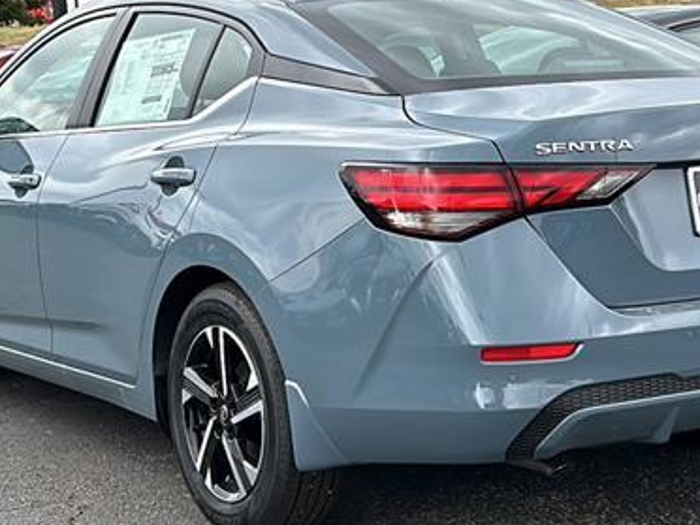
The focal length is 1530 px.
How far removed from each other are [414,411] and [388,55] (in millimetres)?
1042

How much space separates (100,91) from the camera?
16.5 ft

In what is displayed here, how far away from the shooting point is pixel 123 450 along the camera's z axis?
5293mm

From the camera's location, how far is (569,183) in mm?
3583

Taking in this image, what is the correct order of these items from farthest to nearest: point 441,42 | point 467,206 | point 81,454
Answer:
point 81,454, point 441,42, point 467,206

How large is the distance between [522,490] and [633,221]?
130 centimetres

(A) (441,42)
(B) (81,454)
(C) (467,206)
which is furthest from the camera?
(B) (81,454)

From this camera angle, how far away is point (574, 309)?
3568mm

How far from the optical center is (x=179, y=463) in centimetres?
481

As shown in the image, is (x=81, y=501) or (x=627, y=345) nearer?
(x=627, y=345)

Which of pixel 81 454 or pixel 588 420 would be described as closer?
pixel 588 420

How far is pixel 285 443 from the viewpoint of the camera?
13.0ft

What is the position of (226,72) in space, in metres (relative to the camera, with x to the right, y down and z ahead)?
(-0.36, -0.56, 4.50)

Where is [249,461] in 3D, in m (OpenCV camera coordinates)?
(-0.28, 0.55, 4.23)

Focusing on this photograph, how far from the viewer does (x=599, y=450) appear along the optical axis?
500 cm

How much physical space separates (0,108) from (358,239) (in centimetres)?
242

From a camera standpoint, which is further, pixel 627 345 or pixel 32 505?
pixel 32 505

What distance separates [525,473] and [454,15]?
1448 mm

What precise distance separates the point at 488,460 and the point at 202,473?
1.03 metres

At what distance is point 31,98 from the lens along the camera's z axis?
18.0 feet

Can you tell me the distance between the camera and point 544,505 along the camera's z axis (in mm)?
4516

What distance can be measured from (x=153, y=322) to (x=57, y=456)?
3.34ft

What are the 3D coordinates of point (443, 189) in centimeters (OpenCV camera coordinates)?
(22, -17, 358)
